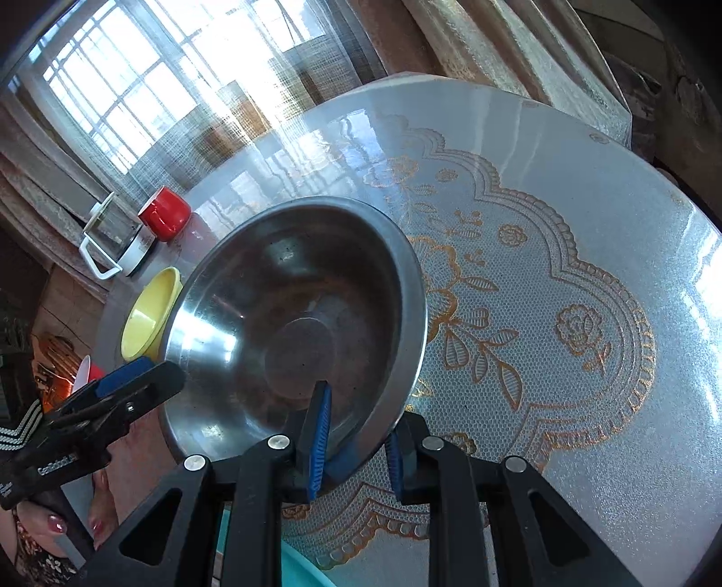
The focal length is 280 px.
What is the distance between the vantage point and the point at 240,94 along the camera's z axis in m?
0.61

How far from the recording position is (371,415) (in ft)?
0.29

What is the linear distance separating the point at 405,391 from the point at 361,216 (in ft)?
0.28

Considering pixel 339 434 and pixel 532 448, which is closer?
pixel 532 448

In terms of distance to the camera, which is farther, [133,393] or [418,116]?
[418,116]

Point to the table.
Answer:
[587, 217]

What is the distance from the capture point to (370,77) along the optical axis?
2.157 feet

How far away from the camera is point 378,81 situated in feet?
1.62

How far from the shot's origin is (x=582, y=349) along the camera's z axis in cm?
11.0

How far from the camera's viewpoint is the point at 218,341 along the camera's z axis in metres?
0.18

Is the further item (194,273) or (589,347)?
(194,273)

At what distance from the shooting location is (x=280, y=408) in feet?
0.52

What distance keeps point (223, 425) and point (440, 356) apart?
133mm

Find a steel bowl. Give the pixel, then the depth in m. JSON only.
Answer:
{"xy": [293, 316], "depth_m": 0.185}

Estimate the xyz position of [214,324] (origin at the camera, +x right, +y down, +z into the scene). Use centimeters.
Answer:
(-10.1, 0.7, 17.9)

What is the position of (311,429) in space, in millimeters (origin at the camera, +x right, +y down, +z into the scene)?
(-14, 37, 83)

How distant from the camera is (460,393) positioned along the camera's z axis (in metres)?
0.13

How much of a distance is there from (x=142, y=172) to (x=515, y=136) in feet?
3.43

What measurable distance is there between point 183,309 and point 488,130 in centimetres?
34.4
